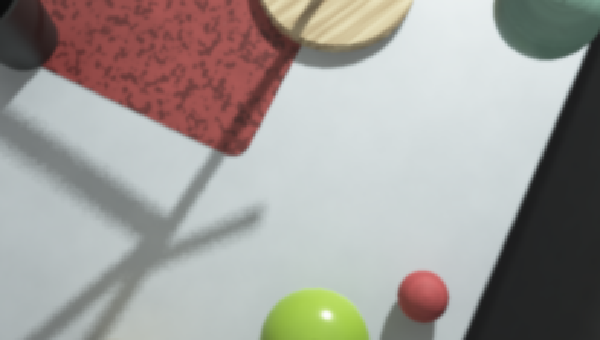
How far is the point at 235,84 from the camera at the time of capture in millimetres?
571

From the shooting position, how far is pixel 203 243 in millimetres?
546

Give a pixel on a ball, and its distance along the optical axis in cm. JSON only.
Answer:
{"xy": [548, 6], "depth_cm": 31.5}

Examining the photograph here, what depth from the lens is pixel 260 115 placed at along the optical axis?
0.566 meters

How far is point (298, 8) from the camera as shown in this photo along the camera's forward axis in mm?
569

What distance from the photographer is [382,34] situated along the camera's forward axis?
56.5cm
